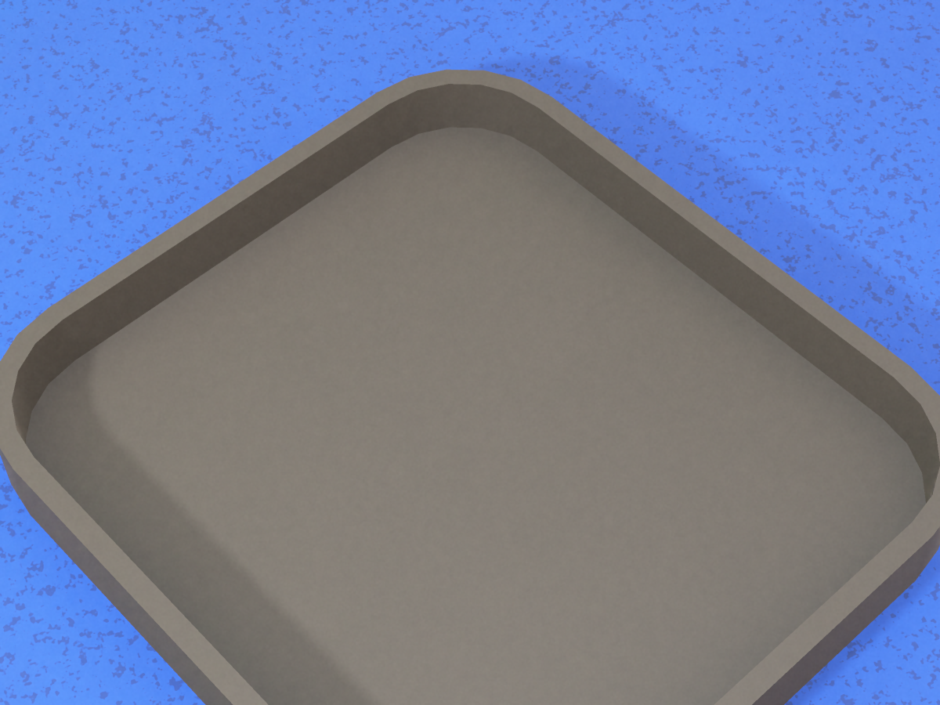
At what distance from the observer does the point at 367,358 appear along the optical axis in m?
0.438

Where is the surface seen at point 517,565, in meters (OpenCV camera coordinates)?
(0.010, 0.046, 0.404)

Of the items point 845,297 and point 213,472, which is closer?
point 213,472

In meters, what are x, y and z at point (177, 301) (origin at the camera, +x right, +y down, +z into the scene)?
(-0.071, -0.012, 0.448)

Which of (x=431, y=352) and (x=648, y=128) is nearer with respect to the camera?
(x=431, y=352)

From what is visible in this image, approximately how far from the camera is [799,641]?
37.5cm

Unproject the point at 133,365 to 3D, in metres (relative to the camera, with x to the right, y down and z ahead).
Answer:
(-0.079, 0.003, 0.437)

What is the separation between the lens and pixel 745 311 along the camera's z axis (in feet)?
1.461

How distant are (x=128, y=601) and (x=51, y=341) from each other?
0.232 feet

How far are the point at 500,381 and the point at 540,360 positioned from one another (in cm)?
1.1

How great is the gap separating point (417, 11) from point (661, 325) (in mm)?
127

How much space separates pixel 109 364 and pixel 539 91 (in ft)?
0.417

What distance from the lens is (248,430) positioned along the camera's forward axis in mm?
426

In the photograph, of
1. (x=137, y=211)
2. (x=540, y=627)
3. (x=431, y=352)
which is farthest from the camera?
(x=137, y=211)

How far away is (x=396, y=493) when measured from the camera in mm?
415

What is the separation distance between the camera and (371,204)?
46.6 cm

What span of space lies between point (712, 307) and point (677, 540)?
6.6cm

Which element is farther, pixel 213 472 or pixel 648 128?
pixel 648 128

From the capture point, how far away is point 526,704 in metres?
0.385

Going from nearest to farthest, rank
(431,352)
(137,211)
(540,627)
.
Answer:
(540,627)
(431,352)
(137,211)

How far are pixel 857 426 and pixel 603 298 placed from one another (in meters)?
0.068

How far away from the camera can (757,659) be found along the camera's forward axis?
15.38 inches

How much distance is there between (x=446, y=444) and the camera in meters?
0.423
